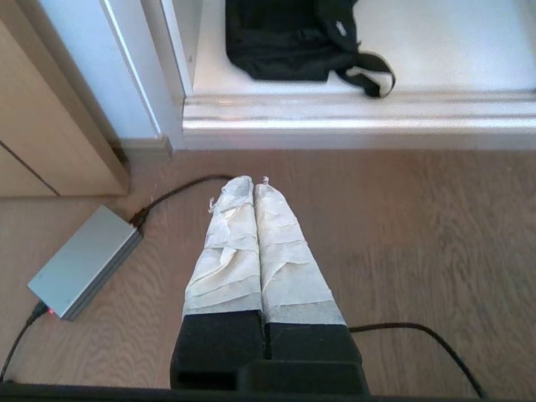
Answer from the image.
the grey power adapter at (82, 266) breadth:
11.2 cm
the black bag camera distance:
76.0 cm
